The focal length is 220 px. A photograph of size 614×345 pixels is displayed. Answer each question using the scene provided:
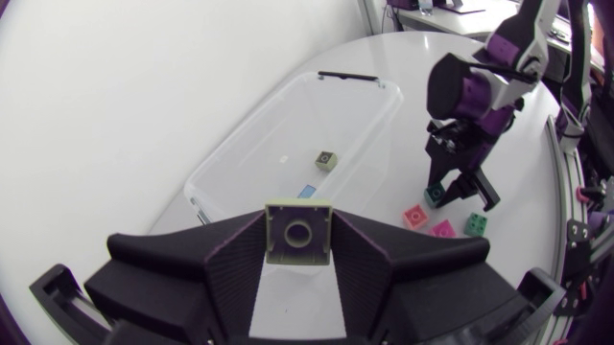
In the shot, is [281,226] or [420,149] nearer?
[281,226]

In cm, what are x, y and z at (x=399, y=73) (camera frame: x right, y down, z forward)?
(30.5, -25.0, 57.0)

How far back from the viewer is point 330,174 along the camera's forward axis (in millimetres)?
201

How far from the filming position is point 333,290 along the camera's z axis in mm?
276

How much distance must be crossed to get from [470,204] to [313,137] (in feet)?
1.025

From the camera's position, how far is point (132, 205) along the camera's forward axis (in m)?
0.473

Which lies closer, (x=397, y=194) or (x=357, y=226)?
(x=357, y=226)

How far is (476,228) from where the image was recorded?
0.226 meters

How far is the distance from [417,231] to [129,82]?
691 mm

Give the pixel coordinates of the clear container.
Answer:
(240,144)

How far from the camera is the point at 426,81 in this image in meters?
0.502

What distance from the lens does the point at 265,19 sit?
0.673 m

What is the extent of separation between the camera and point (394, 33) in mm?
789

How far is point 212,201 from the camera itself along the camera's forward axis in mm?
296

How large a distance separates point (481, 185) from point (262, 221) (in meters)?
0.271

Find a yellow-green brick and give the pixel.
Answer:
(298, 233)

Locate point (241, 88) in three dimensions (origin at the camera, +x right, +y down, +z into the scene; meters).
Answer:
(-0.189, -0.226, 0.685)

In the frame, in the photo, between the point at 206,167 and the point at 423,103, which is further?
the point at 423,103

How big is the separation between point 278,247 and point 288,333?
27.0 centimetres
